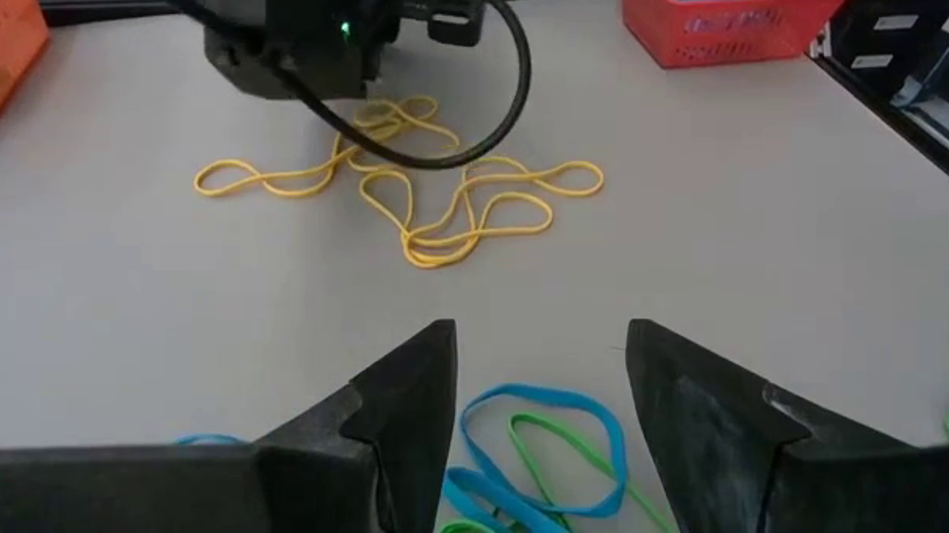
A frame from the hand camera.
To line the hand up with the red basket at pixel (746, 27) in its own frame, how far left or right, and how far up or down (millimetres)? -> Move 179 millimetres to the right and 89 millimetres up.
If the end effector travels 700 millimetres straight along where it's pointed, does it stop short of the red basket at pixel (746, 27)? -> No.
